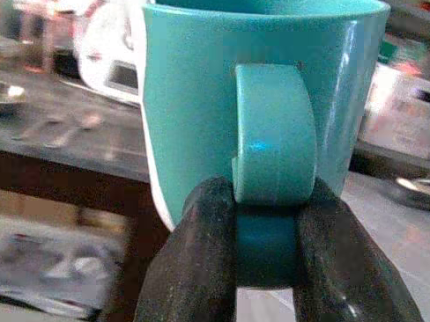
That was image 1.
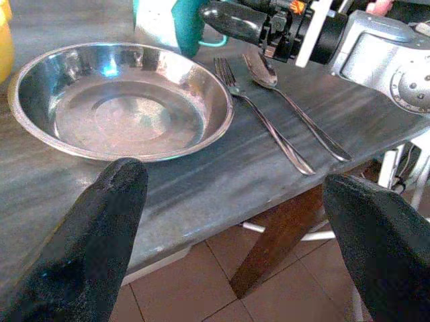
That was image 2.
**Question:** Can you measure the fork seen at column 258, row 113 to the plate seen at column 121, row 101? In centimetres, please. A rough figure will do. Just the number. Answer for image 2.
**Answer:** 13

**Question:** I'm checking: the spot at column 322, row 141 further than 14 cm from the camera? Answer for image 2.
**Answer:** yes

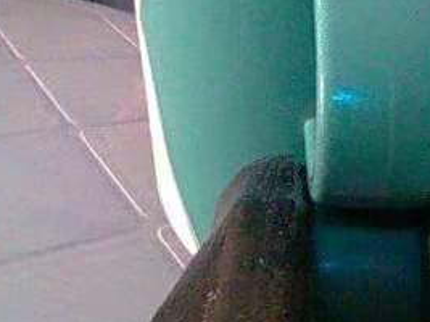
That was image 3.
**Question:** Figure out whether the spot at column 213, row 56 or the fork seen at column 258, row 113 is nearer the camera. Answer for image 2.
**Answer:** fork seen at column 258, row 113

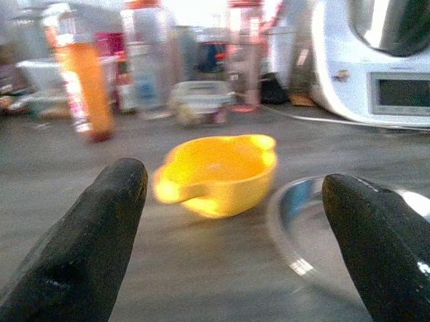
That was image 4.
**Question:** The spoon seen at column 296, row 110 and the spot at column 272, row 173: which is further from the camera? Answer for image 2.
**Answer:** spoon seen at column 296, row 110

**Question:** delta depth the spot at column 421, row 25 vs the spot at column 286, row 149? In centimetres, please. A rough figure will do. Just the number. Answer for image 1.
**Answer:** 82

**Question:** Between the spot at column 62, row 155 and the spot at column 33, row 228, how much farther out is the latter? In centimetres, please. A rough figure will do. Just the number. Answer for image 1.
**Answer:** 51

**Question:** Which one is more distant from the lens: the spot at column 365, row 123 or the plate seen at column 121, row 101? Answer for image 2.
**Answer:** spot at column 365, row 123

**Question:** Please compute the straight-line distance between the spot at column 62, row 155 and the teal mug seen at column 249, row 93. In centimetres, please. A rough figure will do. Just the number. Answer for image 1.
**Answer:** 48

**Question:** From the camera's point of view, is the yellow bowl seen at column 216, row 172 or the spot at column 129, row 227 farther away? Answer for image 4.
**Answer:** yellow bowl seen at column 216, row 172

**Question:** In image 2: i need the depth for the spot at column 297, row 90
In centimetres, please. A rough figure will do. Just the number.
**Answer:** 31

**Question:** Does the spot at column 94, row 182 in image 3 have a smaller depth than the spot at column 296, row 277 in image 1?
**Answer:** no

